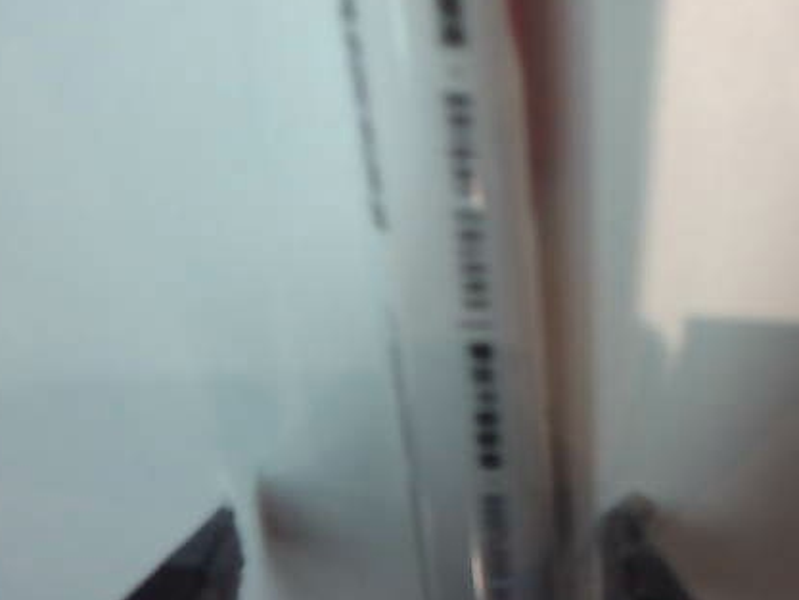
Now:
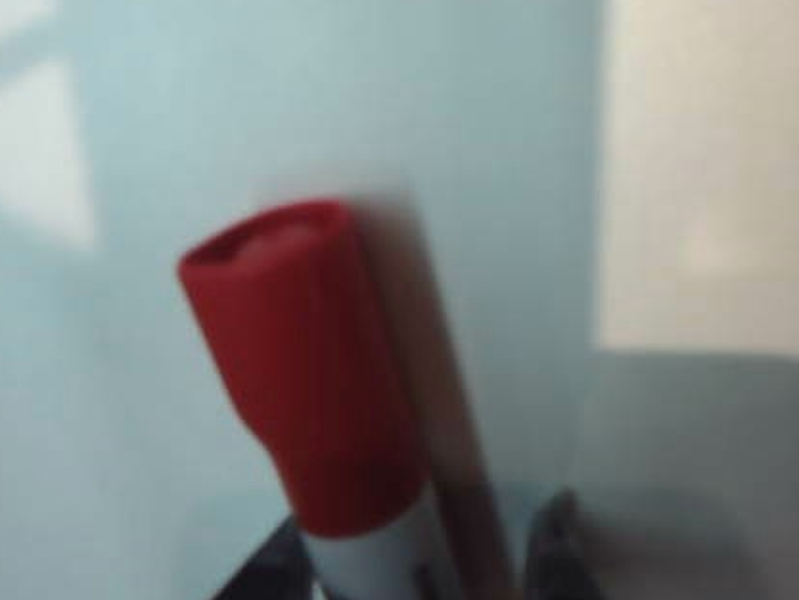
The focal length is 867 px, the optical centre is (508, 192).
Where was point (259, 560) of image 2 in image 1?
on the gripper
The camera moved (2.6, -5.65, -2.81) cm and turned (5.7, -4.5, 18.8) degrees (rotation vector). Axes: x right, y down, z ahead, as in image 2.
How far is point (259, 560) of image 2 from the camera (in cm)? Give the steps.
Same point in image 1: it moves with the camera, so can't triangulate
Estimated depth ≈ 8.5 cm
